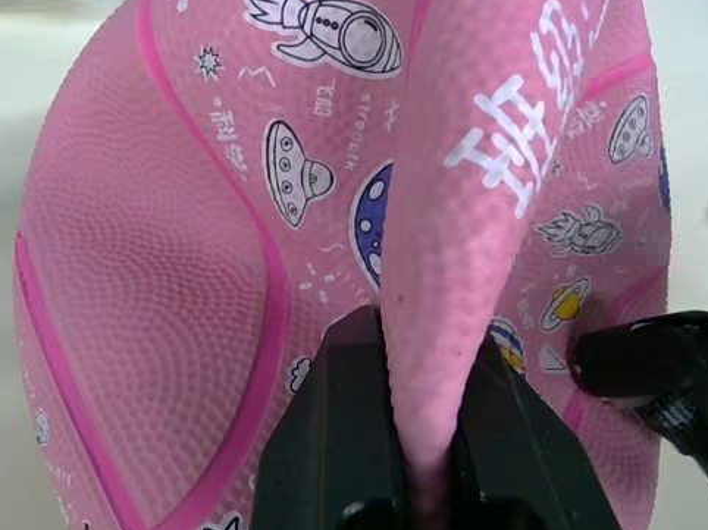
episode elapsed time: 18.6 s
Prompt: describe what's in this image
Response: A black gripper is pinching up a fold of pink fabric printed with rockets, flying saucers, planets and white lettering, on a pale surface, with another dark gripper-like part at the right.

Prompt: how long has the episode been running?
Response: It's been running for 18.6 s.

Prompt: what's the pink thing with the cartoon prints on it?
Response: It's a piece of pink textured mesh-like fabric, though I can't tell exactly what item it is.

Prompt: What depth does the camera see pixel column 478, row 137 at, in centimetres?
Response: Pixel column 478, row 137 sits about 6.1 centimeters away.

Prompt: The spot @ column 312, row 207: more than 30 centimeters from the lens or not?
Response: no

